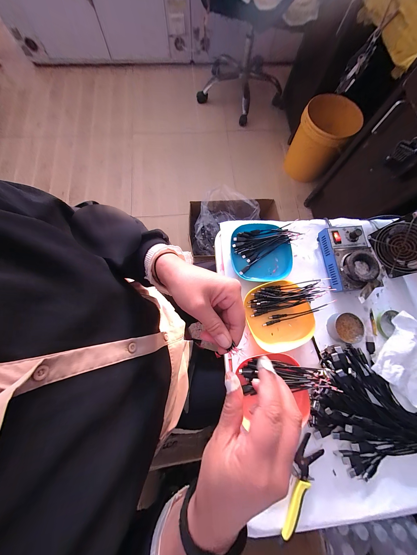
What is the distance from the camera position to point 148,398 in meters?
0.24

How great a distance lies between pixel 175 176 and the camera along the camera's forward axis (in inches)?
50.61

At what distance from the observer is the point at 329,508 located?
1.134 feet

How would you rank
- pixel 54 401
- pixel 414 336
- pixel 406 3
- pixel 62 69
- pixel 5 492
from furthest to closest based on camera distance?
pixel 62 69, pixel 406 3, pixel 414 336, pixel 54 401, pixel 5 492

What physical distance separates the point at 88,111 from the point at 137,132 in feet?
1.06

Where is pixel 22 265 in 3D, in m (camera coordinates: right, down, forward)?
(-0.173, -0.011, 0.178)

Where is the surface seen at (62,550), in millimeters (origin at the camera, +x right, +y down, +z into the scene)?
(-103, 194, 135)

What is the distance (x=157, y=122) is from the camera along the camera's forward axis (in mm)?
1178

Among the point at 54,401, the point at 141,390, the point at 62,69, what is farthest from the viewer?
the point at 62,69

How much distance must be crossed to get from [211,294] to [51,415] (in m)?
0.17

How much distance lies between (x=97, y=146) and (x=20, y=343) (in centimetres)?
144.8

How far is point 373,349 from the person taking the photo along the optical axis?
415mm

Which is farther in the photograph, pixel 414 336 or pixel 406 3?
pixel 406 3

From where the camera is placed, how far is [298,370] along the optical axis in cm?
37.0

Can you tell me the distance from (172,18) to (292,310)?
190.3 centimetres

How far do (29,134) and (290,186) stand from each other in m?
1.55

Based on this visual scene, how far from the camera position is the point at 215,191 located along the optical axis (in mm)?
742

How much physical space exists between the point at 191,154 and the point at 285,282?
1229 millimetres

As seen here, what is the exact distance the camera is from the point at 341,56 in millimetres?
779

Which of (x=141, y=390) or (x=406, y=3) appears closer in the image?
(x=141, y=390)

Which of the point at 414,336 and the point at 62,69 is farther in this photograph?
the point at 62,69

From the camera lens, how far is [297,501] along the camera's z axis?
33.4 centimetres

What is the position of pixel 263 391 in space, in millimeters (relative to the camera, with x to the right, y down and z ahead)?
(47, 98, 163)
